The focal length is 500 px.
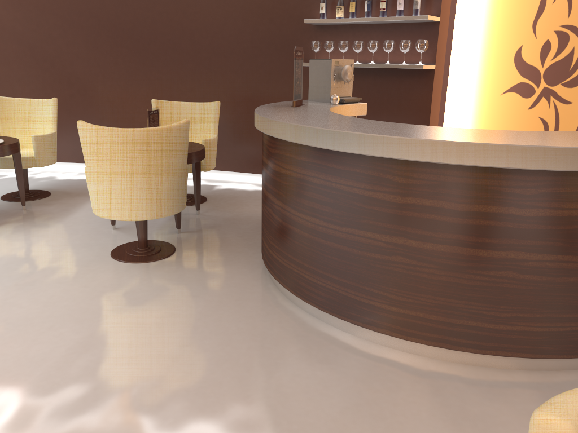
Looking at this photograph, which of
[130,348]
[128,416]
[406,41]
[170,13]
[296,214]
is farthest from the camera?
[170,13]

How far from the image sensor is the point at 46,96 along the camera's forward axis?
20.7 ft

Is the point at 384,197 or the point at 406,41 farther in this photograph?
the point at 406,41

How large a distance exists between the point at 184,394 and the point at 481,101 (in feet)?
14.5

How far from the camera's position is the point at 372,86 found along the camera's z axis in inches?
204

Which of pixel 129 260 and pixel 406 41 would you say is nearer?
pixel 129 260

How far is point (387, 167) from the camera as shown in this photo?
232cm

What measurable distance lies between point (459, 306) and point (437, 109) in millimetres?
3081

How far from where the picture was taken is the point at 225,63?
584cm

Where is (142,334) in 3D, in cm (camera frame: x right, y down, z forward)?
(-78, 63, 267)

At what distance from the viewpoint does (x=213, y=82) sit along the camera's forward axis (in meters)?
5.94

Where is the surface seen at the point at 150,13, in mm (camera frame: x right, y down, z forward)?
(-1626, -2381, 5873)

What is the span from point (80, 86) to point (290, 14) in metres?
2.80

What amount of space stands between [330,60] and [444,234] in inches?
84.8

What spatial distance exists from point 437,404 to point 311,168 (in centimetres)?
128

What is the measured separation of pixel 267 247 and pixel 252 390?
1.20 meters

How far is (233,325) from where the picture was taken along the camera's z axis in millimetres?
2787

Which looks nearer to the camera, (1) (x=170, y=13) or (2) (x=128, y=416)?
(2) (x=128, y=416)

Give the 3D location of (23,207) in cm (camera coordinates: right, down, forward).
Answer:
(-255, -8, 481)

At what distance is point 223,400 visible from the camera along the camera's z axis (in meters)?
2.16

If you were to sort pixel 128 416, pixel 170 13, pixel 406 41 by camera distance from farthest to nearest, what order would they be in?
pixel 170 13
pixel 406 41
pixel 128 416

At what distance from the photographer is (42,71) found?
6221mm

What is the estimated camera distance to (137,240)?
4063 millimetres
